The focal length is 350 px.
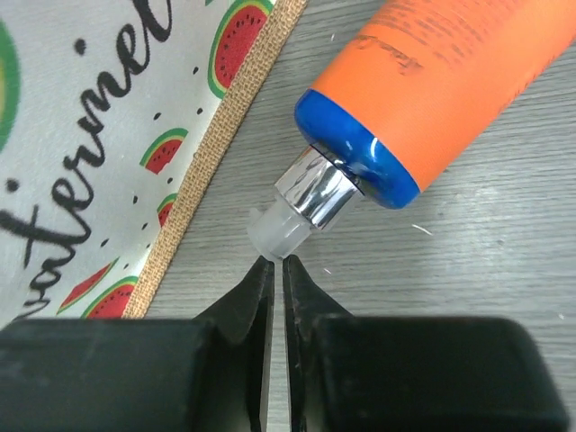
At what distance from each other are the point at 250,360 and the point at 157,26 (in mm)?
94

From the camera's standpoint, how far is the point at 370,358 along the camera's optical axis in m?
0.032

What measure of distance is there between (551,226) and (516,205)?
17 mm

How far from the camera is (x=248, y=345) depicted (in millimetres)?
71

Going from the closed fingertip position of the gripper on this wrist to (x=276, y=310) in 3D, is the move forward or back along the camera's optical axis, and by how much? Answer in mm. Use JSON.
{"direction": "forward", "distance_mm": 32}

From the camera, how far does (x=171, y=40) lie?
112 mm

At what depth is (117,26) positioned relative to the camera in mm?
86

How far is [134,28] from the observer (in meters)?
0.092

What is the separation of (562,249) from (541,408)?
15.8 cm

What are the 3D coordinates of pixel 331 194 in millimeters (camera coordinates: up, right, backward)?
(8, 15, -110)

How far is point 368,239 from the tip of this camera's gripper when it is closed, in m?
0.048

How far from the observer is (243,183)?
179 millimetres

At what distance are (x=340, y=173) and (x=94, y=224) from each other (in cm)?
8.6

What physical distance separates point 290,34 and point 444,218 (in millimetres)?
112

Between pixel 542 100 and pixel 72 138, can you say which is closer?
pixel 72 138

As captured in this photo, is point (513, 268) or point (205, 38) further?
point (513, 268)

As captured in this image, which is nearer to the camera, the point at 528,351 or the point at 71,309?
the point at 528,351

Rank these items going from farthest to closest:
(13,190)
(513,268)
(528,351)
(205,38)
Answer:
(513,268), (205,38), (13,190), (528,351)

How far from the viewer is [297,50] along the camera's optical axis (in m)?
0.167

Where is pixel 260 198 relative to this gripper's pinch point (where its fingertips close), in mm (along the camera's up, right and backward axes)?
(29, -9, -28)

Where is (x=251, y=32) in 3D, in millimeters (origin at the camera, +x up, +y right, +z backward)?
(85, -14, -160)

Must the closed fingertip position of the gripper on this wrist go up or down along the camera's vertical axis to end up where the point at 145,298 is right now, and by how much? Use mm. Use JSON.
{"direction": "down", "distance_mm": 25}

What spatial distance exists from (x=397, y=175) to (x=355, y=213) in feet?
0.225

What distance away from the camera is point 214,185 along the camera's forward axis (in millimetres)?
182

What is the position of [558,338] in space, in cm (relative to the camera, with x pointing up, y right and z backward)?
(-5.3, 12.2, -15.5)

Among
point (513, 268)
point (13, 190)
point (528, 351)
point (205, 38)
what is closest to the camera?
point (528, 351)

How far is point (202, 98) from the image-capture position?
158mm
